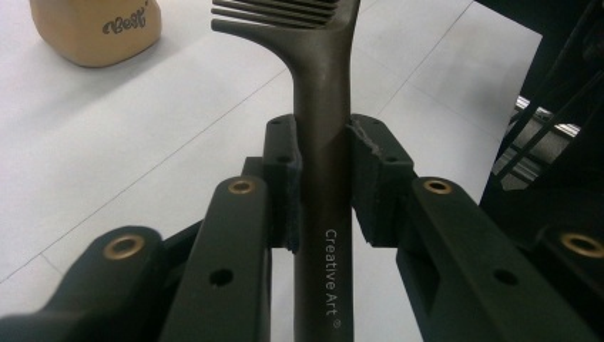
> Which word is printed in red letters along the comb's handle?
The lettering on the handle is white rather than red, and it reads "Creative Art".
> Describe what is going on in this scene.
A black two-jawed gripper is holding a dark comb upright by its handle above a pale surface with thin seam lines. A tan rounded object with dark lettering sits at the upper left, and dark shapes fill the right side.
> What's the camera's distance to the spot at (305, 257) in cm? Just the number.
9.2
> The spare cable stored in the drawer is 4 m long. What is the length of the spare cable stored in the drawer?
The spare cable is 4 m long.
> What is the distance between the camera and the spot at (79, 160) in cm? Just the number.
19.6
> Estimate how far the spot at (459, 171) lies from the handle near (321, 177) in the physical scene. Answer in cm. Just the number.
21.0
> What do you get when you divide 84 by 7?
12
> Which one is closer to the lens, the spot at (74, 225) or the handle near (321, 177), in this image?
handle near (321, 177)
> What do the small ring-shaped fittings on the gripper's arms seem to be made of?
Brass-coloured metal
